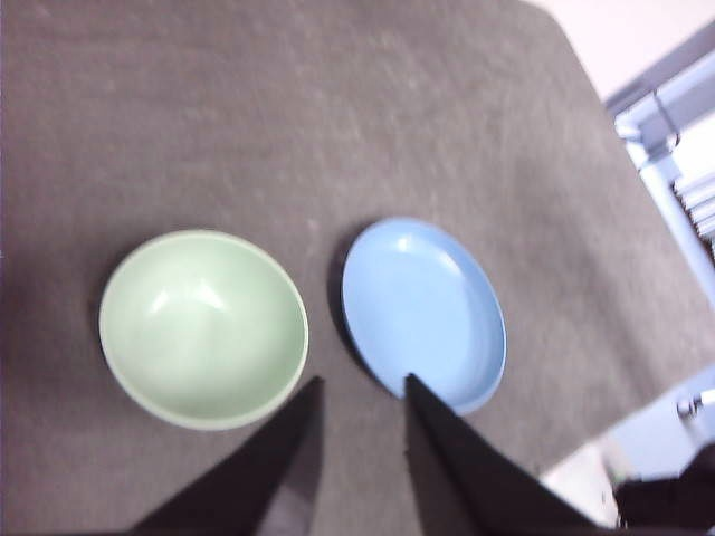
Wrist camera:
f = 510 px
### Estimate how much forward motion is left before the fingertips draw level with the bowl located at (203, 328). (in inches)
9 in

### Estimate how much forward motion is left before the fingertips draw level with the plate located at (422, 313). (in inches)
14 in

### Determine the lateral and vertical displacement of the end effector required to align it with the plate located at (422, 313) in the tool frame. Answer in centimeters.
Right by 6 cm, down by 15 cm

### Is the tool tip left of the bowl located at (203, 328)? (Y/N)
N

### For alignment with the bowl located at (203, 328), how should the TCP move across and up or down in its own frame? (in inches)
Left by 5 in, down by 4 in

